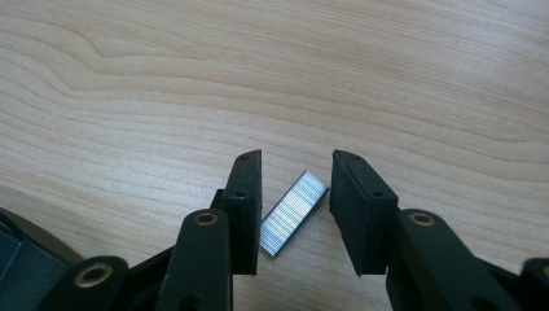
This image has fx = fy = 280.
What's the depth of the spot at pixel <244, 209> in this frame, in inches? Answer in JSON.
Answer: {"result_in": 2.8}
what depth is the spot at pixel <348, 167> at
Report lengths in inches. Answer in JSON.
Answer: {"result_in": 3.4}
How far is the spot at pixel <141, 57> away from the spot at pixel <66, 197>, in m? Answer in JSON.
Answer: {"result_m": 0.082}
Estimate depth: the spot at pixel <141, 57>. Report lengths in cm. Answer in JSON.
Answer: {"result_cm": 15.6}
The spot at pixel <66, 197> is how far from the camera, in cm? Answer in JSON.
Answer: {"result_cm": 12.5}
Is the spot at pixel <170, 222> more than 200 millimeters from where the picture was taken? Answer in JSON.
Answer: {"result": false}
